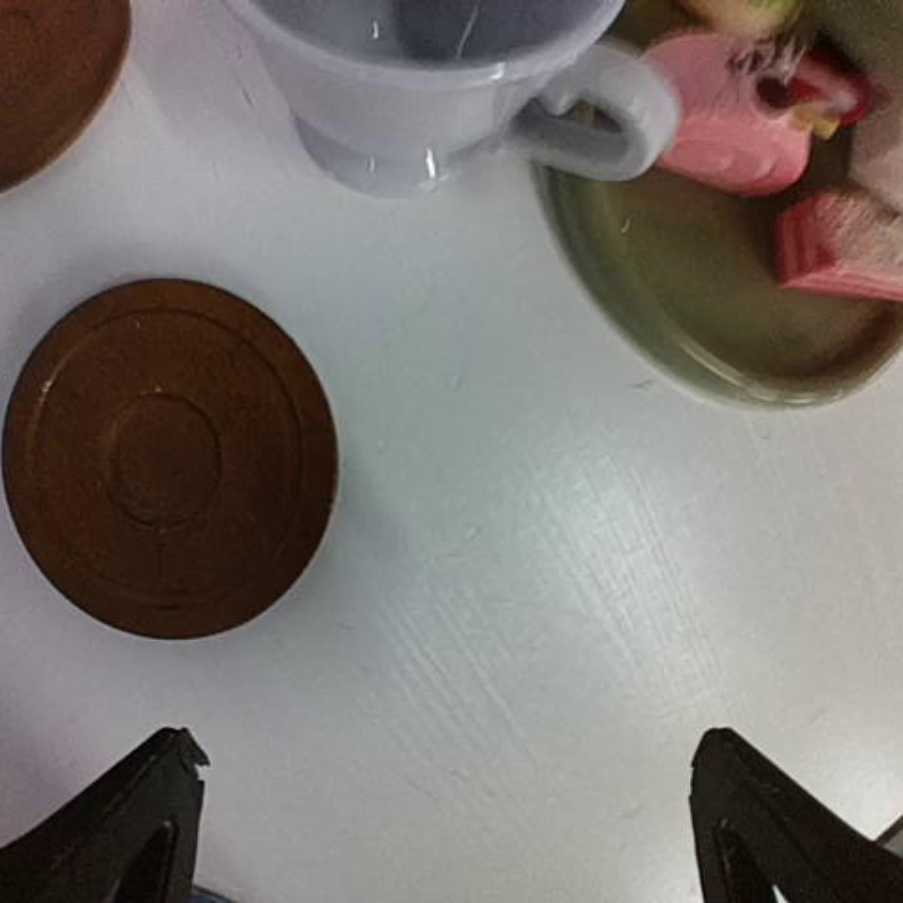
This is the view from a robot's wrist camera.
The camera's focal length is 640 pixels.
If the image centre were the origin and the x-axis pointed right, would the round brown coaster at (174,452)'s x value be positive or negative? Negative.
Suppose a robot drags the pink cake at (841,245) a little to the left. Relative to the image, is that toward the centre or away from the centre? Toward the centre.
